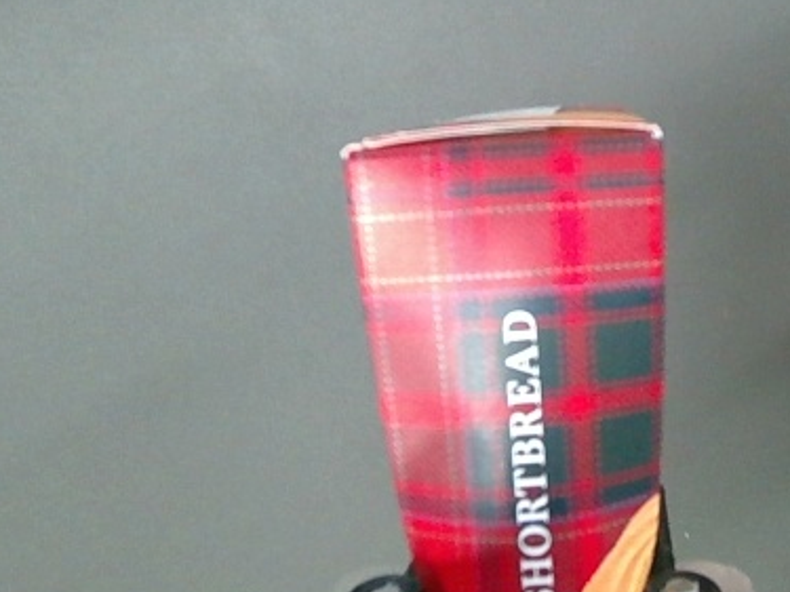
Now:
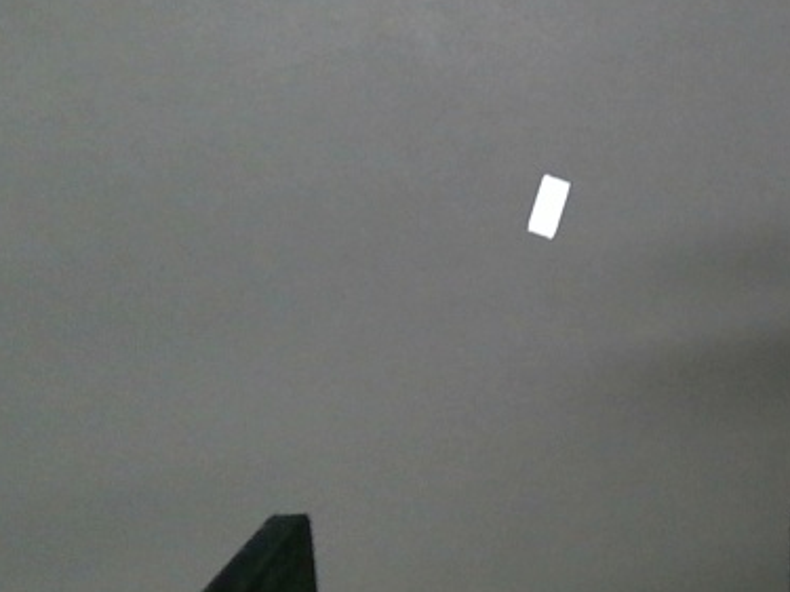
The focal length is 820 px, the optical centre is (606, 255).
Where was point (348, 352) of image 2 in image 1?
[299, 366]
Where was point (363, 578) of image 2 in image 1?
[382, 550]
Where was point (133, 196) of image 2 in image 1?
[48, 290]
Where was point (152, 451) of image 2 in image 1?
[155, 506]
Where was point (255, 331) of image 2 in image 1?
[208, 374]
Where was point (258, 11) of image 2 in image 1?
[99, 85]
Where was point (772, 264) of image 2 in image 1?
hidden
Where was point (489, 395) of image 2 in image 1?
hidden
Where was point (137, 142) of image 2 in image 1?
[32, 240]
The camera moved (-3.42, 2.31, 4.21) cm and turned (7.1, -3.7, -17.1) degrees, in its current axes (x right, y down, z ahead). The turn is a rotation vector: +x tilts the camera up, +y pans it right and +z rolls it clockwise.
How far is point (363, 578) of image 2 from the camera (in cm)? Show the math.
Match in image 1: (382, 550)
Lens distortion: small
Without the rotation = (382, 550) rotated by (-7.1, 3.7, 17.1) degrees = (334, 587)
Disparity in x = 334 - 363 = -29 px
Pixels from centre = 334 - 606 = -272 px
Depth = (focal length * move right - pixels from centre * move ahead) / disparity = (820 * (-3.42) - (-272) * 4.21) / (-29) = (-2804.4 - (-1145.12)) / (-29) = -1659.28 / (-29) = 57.2 cm
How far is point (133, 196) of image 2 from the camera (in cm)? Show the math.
Match in image 1: (48, 290)
Lens distortion: small
Without the rotation = (48, 290) rotated by (-7.1, 3.7, 17.1) degrees = (120, 235)
Disparity in y = 235 - 196 = 39 px
Pixels from centre = 235 - 255 = -20 px
Depth = (focal length * move down - pixels from centre * move ahead) / disparity = (820 * 2.31 - (-20) * 4.21) / 39 = (1894.2 - (-84.2)) / 39 = 1978.4 / 39 = 50.7 cm
